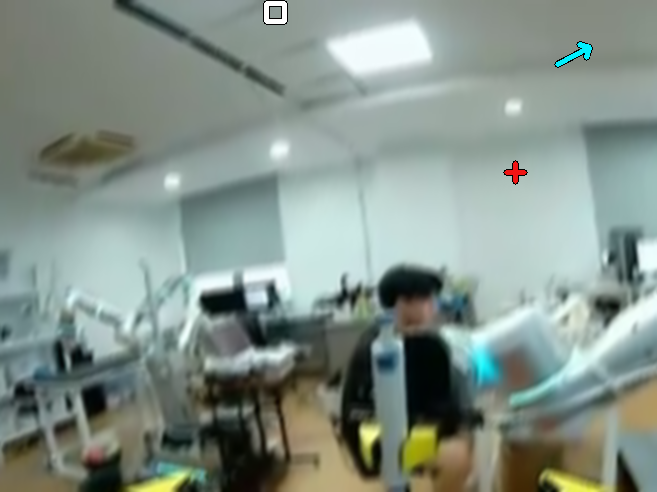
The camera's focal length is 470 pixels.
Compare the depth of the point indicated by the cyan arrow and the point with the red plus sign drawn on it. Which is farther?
The point with the red plus sign drawn on it.

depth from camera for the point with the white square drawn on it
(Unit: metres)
2.34 metres.

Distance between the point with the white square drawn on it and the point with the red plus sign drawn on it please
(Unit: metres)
3.44 metres.

